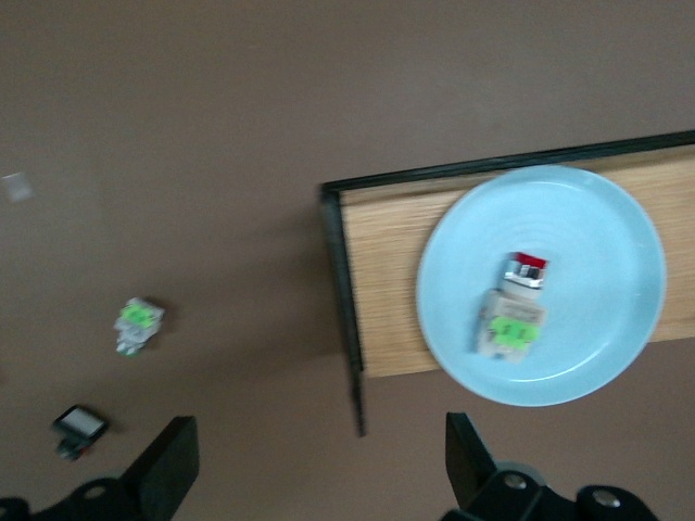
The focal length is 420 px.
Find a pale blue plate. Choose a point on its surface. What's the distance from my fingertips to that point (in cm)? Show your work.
Where the fingertips would meet: pixel (324, 424), depth ≈ 16.4 cm
Pale blue plate: pixel (566, 216), depth ≈ 31.9 cm
Forward = object depth - fingertip depth = 31.9 - 16.4 = 15.5 cm
Right of the fingertips ≈ 17.5 cm
Down from the fingertips ≈ -9.9 cm
Straight-line distance = sqrt(forward^2 + right^2 + down^2) = sqrt(15.5^2 + 17.5^2 + (-9.9)^2) = 25.4 cm
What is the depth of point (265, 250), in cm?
49.1
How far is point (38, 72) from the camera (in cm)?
45.8
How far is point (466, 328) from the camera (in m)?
0.340
